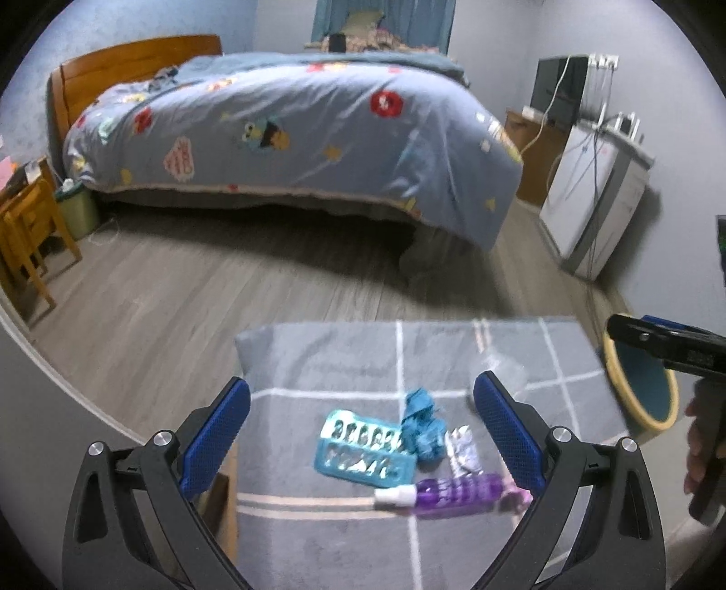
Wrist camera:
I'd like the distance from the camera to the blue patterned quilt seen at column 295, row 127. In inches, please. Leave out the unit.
23.1
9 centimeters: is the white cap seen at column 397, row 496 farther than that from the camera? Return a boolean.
True
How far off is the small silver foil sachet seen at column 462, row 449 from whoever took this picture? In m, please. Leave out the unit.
0.253
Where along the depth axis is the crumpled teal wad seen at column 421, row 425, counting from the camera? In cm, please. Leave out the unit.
25.0
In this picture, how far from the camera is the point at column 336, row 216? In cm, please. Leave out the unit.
97.8
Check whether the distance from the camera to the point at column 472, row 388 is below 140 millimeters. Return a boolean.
False
